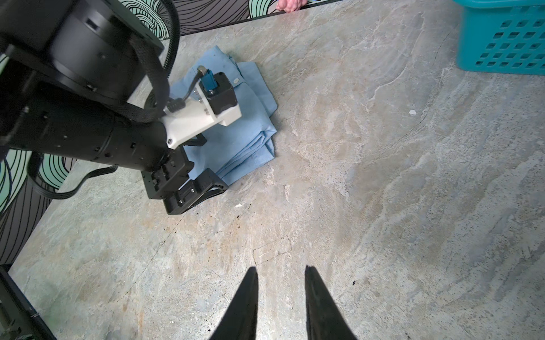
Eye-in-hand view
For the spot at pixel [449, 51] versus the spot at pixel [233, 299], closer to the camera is the spot at pixel [233, 299].
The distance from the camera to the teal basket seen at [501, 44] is 8 inches.
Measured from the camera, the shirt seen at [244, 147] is 12 inches away.
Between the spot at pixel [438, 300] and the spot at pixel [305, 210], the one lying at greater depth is the spot at pixel [305, 210].
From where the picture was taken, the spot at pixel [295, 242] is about 10 inches away.
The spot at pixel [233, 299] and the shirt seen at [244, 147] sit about 10 inches from each other.
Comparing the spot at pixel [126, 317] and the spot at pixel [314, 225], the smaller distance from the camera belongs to the spot at pixel [314, 225].
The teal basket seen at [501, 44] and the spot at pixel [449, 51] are 3 inches apart.
